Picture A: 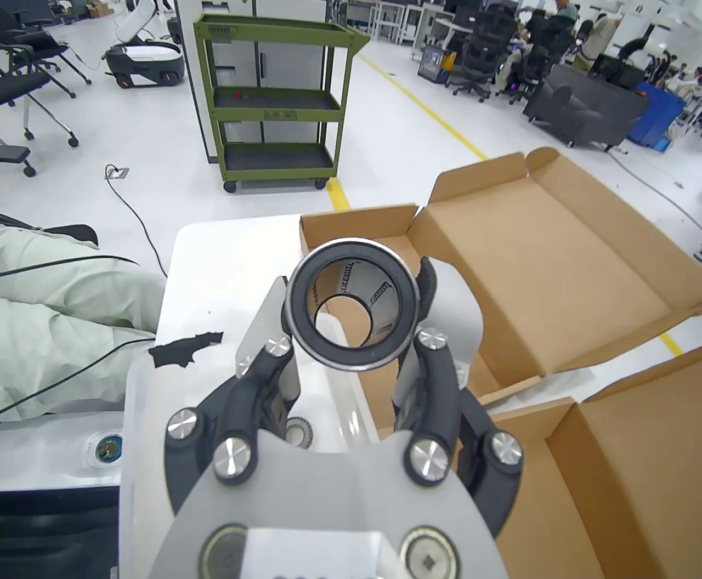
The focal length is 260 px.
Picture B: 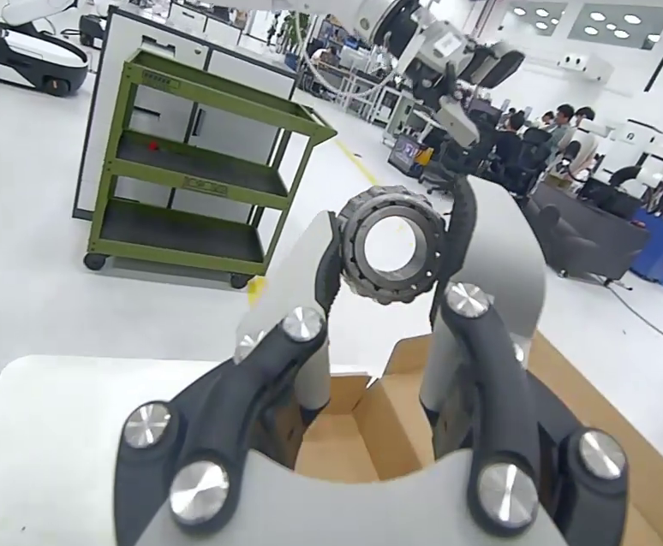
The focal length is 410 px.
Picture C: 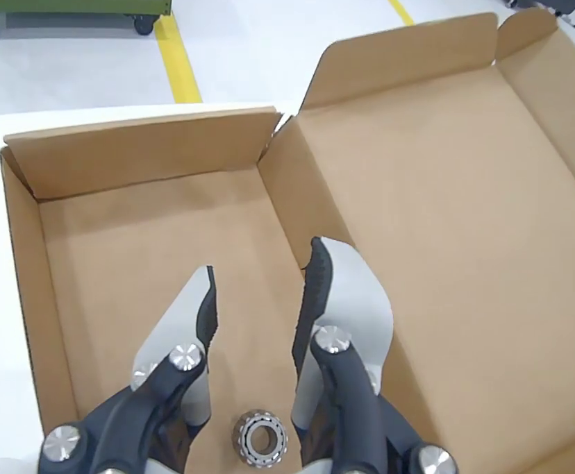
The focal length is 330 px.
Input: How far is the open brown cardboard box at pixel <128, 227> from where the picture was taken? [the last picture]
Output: Roughly 0.9 ft.
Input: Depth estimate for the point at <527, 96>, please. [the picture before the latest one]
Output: Its depth is about 19.2 ft.
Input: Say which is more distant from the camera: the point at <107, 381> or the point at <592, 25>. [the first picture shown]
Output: I think the point at <592, 25>.
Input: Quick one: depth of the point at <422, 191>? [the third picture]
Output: It's 0.9 ft away.
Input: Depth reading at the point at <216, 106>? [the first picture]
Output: Somewhere near 3.8 ft.
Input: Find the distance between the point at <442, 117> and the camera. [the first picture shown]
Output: Somewhere near 8.0 ft.
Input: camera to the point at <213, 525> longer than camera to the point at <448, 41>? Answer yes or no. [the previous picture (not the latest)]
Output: No.
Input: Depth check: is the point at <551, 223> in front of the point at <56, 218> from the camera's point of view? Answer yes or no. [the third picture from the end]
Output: Yes.
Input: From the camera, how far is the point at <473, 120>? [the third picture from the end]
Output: About 8.2 ft from the camera.
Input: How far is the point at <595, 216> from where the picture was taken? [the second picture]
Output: I'd say 9.1 ft.
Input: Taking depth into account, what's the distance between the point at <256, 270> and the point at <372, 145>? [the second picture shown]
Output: approx 10.7 ft
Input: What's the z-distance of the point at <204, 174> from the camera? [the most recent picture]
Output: About 1.0 ft from the camera.
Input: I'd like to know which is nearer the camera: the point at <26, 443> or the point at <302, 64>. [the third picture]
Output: That would be the point at <26, 443>.
